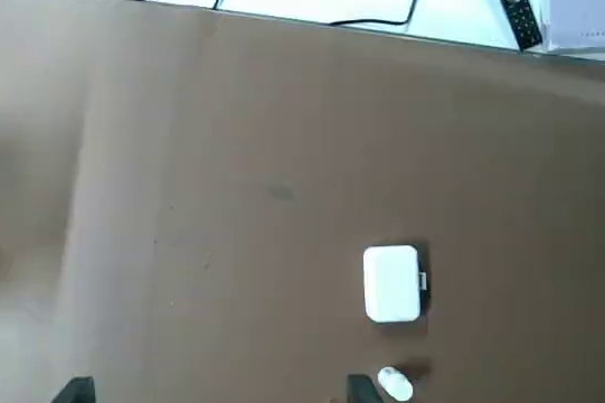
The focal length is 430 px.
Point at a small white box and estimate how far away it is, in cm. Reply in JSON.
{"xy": [393, 275], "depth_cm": 62.0}
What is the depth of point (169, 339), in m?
0.64
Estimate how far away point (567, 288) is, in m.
0.66
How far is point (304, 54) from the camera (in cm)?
65.7
